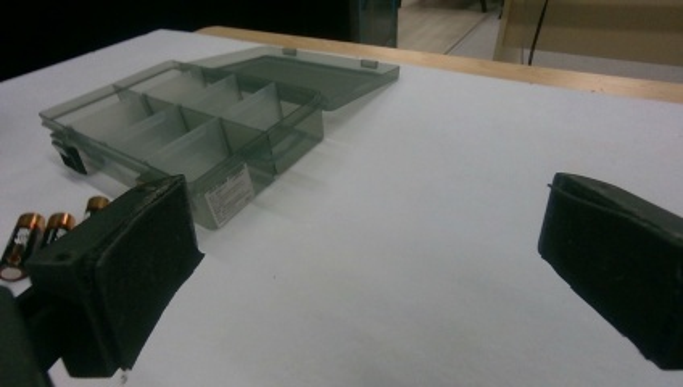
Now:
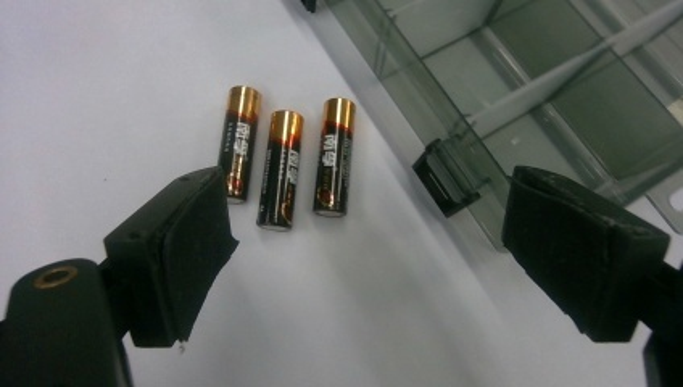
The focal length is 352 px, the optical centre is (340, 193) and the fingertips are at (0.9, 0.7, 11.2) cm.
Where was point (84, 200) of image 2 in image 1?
out of view
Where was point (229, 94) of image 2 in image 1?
[19, 217]
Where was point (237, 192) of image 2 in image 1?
[16, 263]
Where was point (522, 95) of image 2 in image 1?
[177, 144]
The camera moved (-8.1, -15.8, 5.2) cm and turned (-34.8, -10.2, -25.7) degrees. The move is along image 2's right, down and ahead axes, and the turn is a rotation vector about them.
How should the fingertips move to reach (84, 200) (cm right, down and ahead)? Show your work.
Match in image 1: out of view, so can't triangulate
Depth ≈ 14.9 cm
Right of the camera ≈ -11.0 cm
Down from the camera ≈ 0.3 cm
Offset = (right, down, depth) − fingertips = (-11.0, 0.3, 14.9) − (0.9, 0.7, 11.2) = (-11.9, -0.4, 3.7) cm
If I closed now, would that point be between the fingertips? no
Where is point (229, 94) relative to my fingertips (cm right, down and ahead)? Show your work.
Match in image 1: (19, 217)
Lens distortion: small
With the camera's turn undone = (19, 217) rotated by (34.8, 10.2, 25.7) degrees = (122, -159)
Shift in y = -159 − 94 = -253 px
Pixels from centre = -159 − 193 = -352 px
Depth = (focal length × move down − pixels from centre × move ahead) / shift = (352 × (-15.8) − (-352) × 5.2) / (-253) = (-5561.6 − (-1830.4)) / (-253) = -3731.2 / (-253) = 14.7 cm
Right of the camera = (x − centre x) × depth / focal length = (229 − 340) × 14.7 / 352 = -4.6 cm
Down from the camera = (y − centre y) × depth / focal length = (94 − 193) × 14.7 / 352 = -4.1 cm
Offset = (right, down, depth) − fingertips = (-4.6, -4.1, 14.7) − (0.9, 0.7, 11.2) = (-5.5, -4.8, 3.5) cm
If I closed now, would that point be between the fingertips? no
